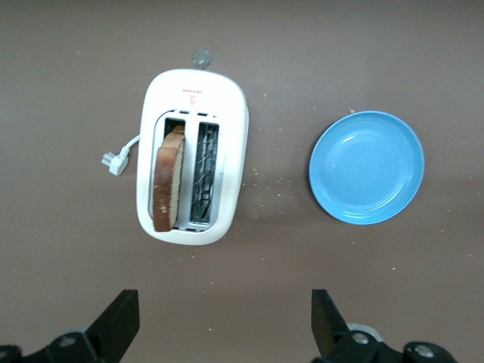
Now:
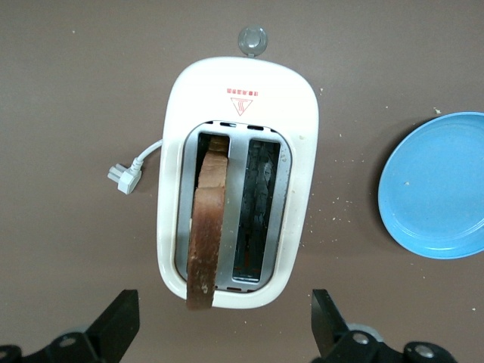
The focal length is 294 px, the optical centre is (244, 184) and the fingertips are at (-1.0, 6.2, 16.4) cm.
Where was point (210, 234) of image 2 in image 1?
[166, 173]
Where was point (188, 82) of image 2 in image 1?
[158, 85]
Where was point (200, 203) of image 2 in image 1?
[160, 154]
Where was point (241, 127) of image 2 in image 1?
[193, 114]
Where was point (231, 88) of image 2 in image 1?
[185, 89]
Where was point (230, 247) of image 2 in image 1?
[187, 198]
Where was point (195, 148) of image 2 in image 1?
[162, 130]
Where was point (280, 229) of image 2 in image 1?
[221, 185]
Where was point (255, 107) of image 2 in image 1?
[201, 100]
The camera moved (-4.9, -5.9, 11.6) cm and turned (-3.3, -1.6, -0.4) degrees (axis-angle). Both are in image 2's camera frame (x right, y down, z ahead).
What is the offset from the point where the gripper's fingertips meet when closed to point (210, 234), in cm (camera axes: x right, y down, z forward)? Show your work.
Same point in image 1: (166, 173)
Lens distortion: small
Without the rotation = (166, 173) rotated by (3.3, 1.6, 0.4) degrees = (175, 156)
Disparity in y = 156 - 234 = -78 px
Pixels from centre = 156 - 184 = -28 px
Depth = (focal length * move down - pixels from centre * move ahead) / disparity = (294 * (-5.9) - (-28) * 11.6) / (-78) = (-1734.6 - (-324.8)) / (-78) = -1409.8 / (-78) = 18.1 cm
Right of the camera = (x - centre x) * depth / focal length = (210 - 244) * 18.1 / 294 = -2.1 cm
Down from the camera = (y - centre y) * depth / focal length = (234 - 184) * 18.1 / 294 = 3.1 cm
From the fingertips = (right, down, depth) - fingertips = (-2.1, 3.1, 18.1) - (-1.0, 6.2, 16.4) = (-1.1, -3.1, 1.7) cm
Between the fingers? no
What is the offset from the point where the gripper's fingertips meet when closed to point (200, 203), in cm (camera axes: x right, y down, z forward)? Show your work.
Same point in image 1: (160, 154)
Lens distortion: small
Without the rotation = (160, 154) rotated by (3.3, 1.6, 0.4) degrees = (168, 137)
Disparity in y = 137 - 203 = -66 px
Pixels from centre = 137 - 184 = -47 px
Depth = (focal length * move down - pixels from centre * move ahead) / disparity = (294 * (-5.9) - (-47) * 11.6) / (-66) = (-1734.6 - (-545.2)) / (-66) = -1189.4 / (-66) = 18.0 cm
Right of the camera = (x - centre x) * depth / focal length = (200 - 244) * 18.0 / 294 = -2.7 cm
Down from the camera = (y - centre y) * depth / focal length = (203 - 184) * 18.0 / 294 = 1.2 cm
From the fingertips = (right, down, depth) - fingertips = (-2.7, 1.2, 18.0) - (-1.0, 6.2, 16.4) = (-1.7, -5.0, 1.6) cm
Between the fingers? no
